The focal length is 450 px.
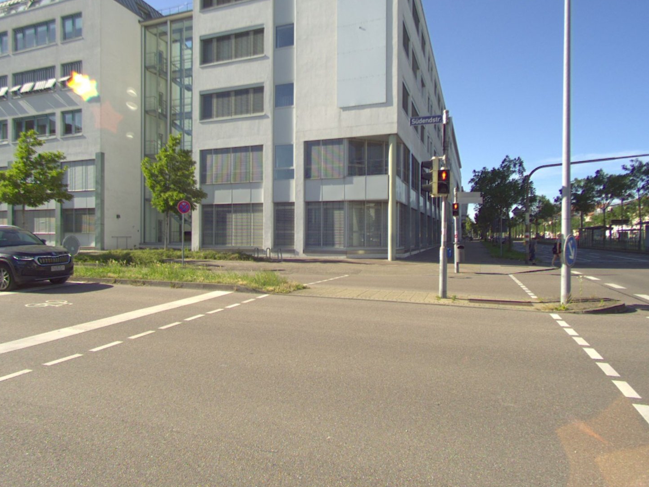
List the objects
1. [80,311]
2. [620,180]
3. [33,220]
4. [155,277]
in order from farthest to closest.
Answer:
[620,180], [33,220], [155,277], [80,311]

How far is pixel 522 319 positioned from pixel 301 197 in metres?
19.3

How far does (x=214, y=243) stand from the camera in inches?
1127

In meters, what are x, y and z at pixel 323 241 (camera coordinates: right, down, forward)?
(-0.11, -0.11, 26.39)

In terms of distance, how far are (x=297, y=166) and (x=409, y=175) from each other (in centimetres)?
787

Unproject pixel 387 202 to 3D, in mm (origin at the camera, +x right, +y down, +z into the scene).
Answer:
(3708, -2338, 27114)

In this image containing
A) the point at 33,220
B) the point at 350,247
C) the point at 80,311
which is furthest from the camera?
the point at 33,220

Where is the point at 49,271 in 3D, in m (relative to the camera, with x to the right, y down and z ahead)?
(-7.23, 0.72, 11.23)

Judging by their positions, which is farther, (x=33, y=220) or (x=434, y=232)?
(x=434, y=232)

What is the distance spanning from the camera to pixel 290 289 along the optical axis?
1162cm

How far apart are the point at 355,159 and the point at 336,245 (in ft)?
25.8

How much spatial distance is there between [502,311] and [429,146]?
3565 cm

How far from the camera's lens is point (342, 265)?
72.6 ft

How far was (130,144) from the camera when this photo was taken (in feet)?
112

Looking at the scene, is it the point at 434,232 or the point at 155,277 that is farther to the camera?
the point at 434,232

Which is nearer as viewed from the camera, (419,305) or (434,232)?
(419,305)

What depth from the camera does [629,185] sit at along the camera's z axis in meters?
45.1

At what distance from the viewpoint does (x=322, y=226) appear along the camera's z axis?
1040 inches

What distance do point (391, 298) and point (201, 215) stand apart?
2089 cm

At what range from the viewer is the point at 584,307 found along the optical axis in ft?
29.8

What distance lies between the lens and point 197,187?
28.6m

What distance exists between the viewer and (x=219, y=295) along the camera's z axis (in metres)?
10.8

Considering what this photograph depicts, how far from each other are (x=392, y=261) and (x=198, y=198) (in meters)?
11.2
